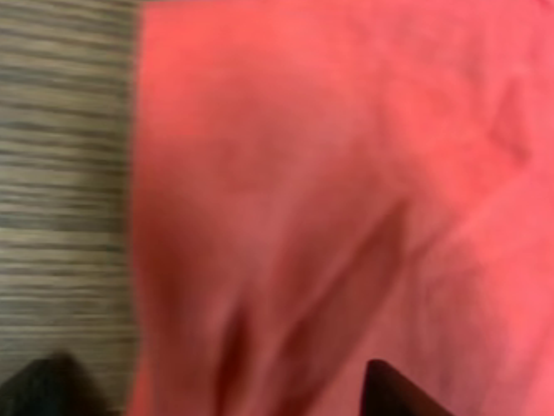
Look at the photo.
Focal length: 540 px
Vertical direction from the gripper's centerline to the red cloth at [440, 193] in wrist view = up
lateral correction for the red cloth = right
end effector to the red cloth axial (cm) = 5
